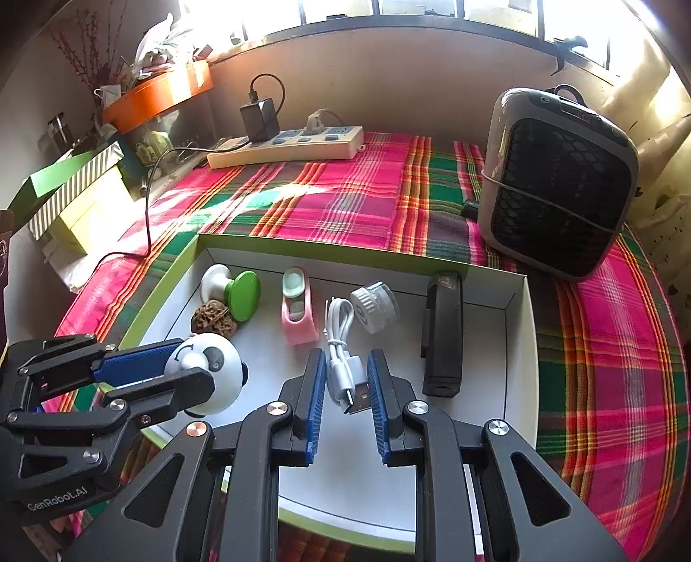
Operator: Looking at this photo, what's the depth of point x=207, y=189?
A. 328 millimetres B. 184 millimetres C. 583 millimetres
Robot: A.
Operator: Of point x=472, y=349 and point x=142, y=420, which is a longer way from the camera?
A. point x=472, y=349 B. point x=142, y=420
Robot: A.
Operator: Which is at a greater distance from the camera, point x=399, y=68 or point x=296, y=412?
A. point x=296, y=412 B. point x=399, y=68
Robot: B.
Operator: Tell me the distance between point x=207, y=189 and point x=472, y=349.
A. 375 millimetres B. 665 millimetres
Robot: A.
Operator: Say which is nearer to the lens: point x=428, y=311 or point x=233, y=103.
A. point x=428, y=311 B. point x=233, y=103
Robot: A.
Operator: Let me check the distance from point x=296, y=412 to point x=428, y=311.
A. 55 millimetres B. 92 millimetres
Robot: B.
Operator: how far is point x=142, y=420 from point x=399, y=68 in real life
A. 515 millimetres B. 242 millimetres
Robot: A.
